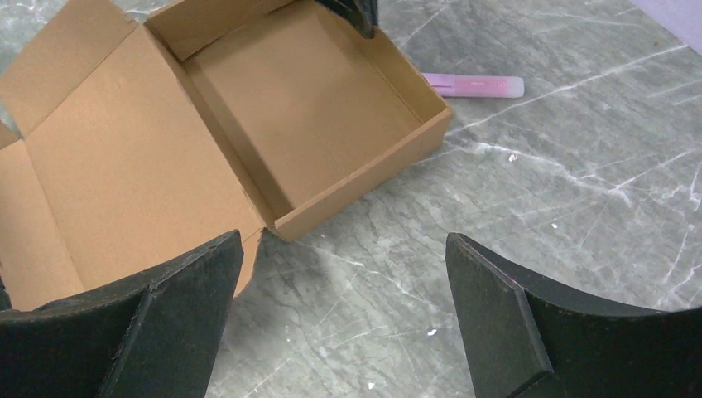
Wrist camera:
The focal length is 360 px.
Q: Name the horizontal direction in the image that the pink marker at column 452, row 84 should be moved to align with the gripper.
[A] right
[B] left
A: B
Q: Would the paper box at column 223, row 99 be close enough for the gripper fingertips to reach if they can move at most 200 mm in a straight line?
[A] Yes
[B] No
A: B
